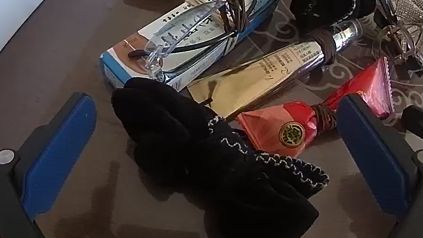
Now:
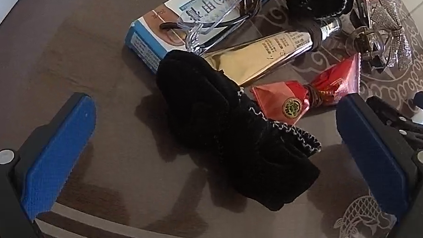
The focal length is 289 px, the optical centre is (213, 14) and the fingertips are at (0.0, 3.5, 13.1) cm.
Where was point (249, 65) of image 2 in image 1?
[243, 90]
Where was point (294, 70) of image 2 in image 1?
[307, 89]
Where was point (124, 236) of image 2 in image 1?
out of view
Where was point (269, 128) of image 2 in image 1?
[249, 162]
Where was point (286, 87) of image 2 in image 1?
[283, 110]
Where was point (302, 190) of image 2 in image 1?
out of view
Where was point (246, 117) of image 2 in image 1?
[214, 149]
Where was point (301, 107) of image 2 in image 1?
[304, 132]
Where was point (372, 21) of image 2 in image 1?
[398, 18]
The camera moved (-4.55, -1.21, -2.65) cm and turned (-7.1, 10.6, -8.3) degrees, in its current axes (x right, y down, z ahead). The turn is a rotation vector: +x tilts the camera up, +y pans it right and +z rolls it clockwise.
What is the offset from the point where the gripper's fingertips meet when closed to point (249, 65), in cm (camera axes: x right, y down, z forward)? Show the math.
In image 1: (243, 90)
Lens distortion: small
Without the rotation = (243, 90) rotated by (7.1, -10.6, 8.3) degrees = (181, 52)
Parallax in x = 181 - 249 = -68 px
Pixels from centre = 181 - 213 = -32 px
Depth = (focal length * move right - pixels from centre * move ahead) / parallax = (289 * (-4.55) - (-32) * (-2.65)) / (-68) = (-1314.95 - 84.8) / (-68) = -1399.75 / (-68) = 20.6 cm
Right of the camera = (x - centre x) * depth / focal length = (249 - 213) * 20.6 / 289 = 2.6 cm
Down from the camera = (y - centre y) * depth / focal length = (65 - 14) * 20.6 / 289 = 3.6 cm
Offset = (right, down, depth) - fingertips = (2.6, 3.6, 20.6) - (0.0, 3.5, 13.1) = (2.6, 0.1, 7.5) cm
Would the fingertips close on that exact spot? no
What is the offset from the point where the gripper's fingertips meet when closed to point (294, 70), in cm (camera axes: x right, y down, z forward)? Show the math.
In image 1: (307, 89)
Lens distortion: small
Without the rotation = (307, 89) rotated by (7.1, -10.6, 8.3) degrees = (241, 58)
Parallax in x = 241 - 294 = -53 px
Pixels from centre = 241 - 213 = 28 px
Depth = (focal length * move right - pixels from centre * move ahead) / parallax = (289 * (-4.55) - 28 * (-2.65)) / (-53) = (-1314.95 - (-74.2)) / (-53) = -1240.75 / (-53) = 23.4 cm
Right of the camera: about 6.8 cm
Down from the camera: about 4.7 cm
Offset = (right, down, depth) - fingertips = (6.8, 4.7, 23.4) - (0.0, 3.5, 13.1) = (6.8, 1.2, 10.3) cm
Would the fingertips close on that exact spot? no
